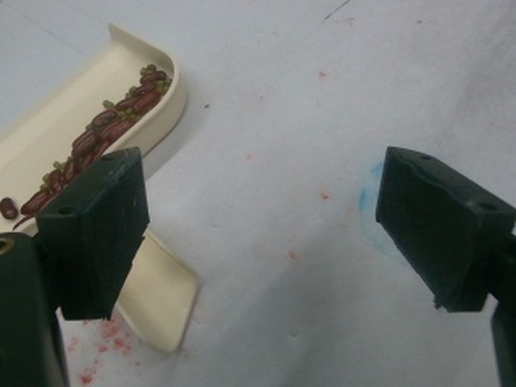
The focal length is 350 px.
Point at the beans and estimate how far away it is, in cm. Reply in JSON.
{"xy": [104, 128], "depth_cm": 19.3}
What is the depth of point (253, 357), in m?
0.12
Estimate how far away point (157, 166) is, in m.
0.18
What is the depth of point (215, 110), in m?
0.19
